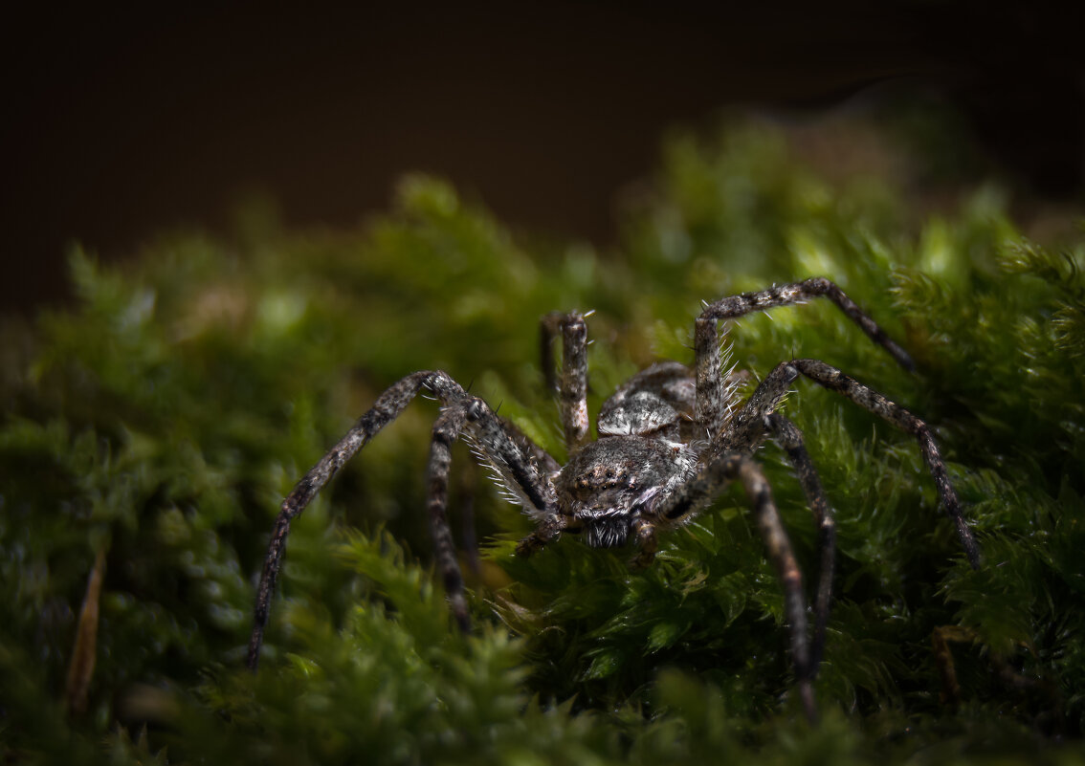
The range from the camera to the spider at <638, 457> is 3.4 cm.
